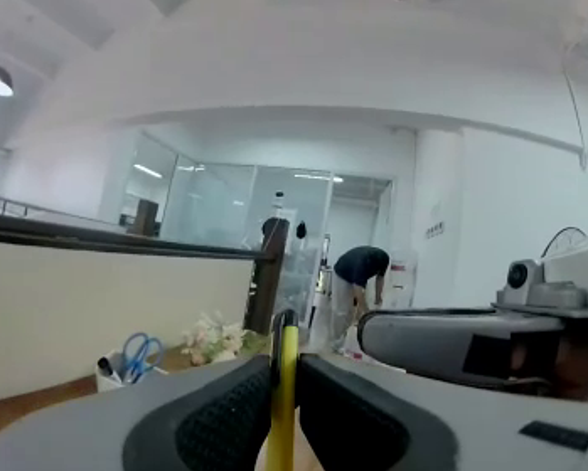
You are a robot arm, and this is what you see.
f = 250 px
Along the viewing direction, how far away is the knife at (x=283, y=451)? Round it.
0.1 m
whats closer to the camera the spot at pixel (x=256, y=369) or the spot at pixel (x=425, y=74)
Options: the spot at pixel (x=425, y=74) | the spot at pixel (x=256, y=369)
the spot at pixel (x=256, y=369)
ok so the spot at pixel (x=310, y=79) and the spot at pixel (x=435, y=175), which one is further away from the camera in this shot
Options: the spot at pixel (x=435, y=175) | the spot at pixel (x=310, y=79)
the spot at pixel (x=435, y=175)
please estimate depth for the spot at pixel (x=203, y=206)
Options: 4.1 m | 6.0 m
4.1 m
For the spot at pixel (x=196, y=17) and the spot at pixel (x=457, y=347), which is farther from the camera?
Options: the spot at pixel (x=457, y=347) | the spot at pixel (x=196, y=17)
the spot at pixel (x=196, y=17)
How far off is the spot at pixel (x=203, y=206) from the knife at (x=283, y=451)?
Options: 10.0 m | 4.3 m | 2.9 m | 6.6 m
4.3 m
